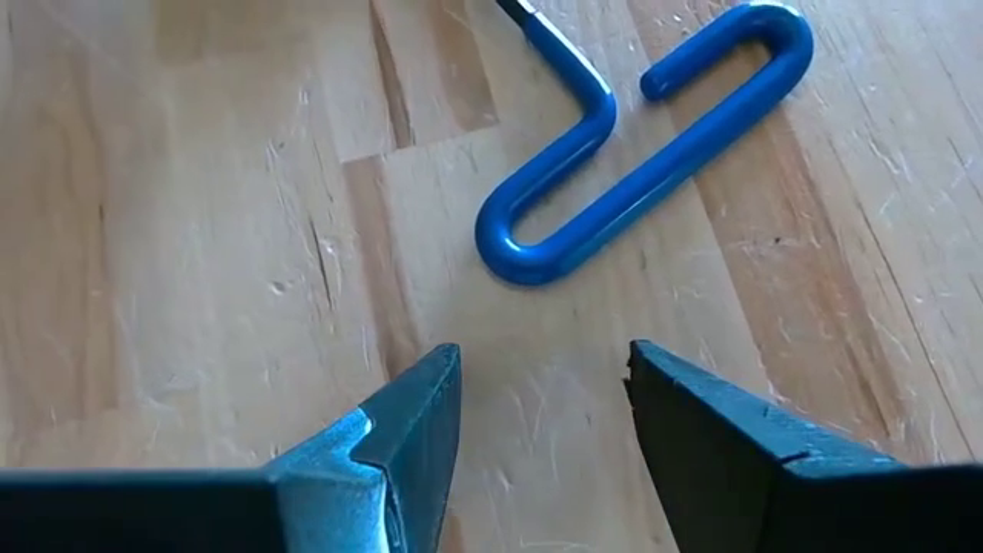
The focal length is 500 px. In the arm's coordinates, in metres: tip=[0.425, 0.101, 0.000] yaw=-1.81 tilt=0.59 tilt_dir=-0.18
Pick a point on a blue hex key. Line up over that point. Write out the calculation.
Blue hex key: pixel (530, 266)
Spot straight below the gripper: (548, 365)
Gap right in the picture ≈ -0.004 m
Gap up in the picture ≈ 0.024 m
Picture right, in the arm's axes = (cos(yaw), sin(yaw)) = (cos(-1.81), sin(-1.81)) = (-0.237, -0.972)
Picture up, in the arm's axes = (-sin(yaw), cos(yaw)) = (0.972, -0.237)
Move = gap right × picture right + gap up × picture up = -0.004 × (-0.237, -0.972) + 0.024 × (0.972, -0.237) = (0.024, -0.002) m
Target = tip + move = (0.425, 0.101) + (0.024, -0.002) = (0.449, 0.099) m
Distance to move = √(0.024² + (-0.002)²) = 0.024 m
Lined up before the move (within 0.02 m)? 0.024 ≥ 0.02, so no
